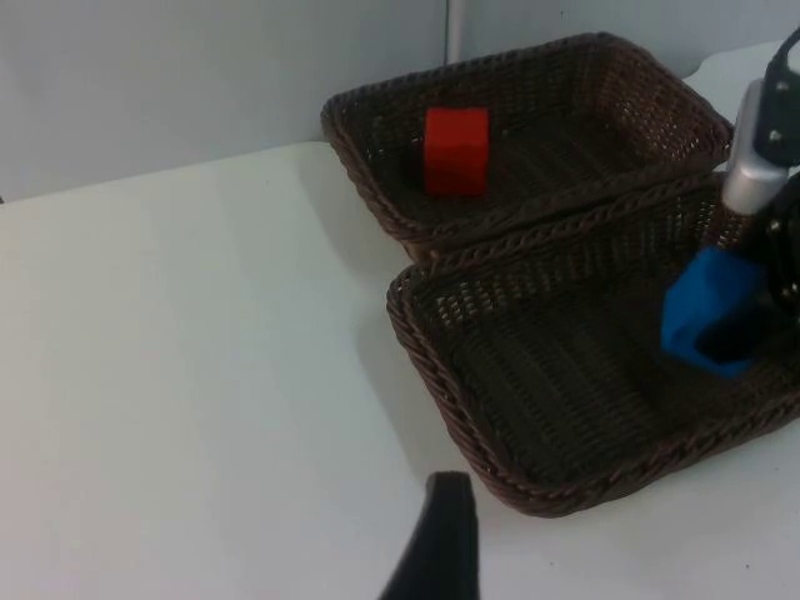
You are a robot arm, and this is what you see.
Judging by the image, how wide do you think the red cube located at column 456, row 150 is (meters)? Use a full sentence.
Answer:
A gripper closing on the red cube located at column 456, row 150 needs an opening of about 0.050 m.
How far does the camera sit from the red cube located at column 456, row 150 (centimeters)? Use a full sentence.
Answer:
The camera is separated from the red cube located at column 456, row 150 by 58.5 cm.
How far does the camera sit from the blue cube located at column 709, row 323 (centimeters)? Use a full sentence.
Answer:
The blue cube located at column 709, row 323 has a depth from the camera of 44.5 cm.
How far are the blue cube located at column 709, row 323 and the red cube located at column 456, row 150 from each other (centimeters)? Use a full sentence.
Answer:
The direct distance between the blue cube located at column 709, row 323 and the red cube located at column 456, row 150 works out to 23.4 cm.
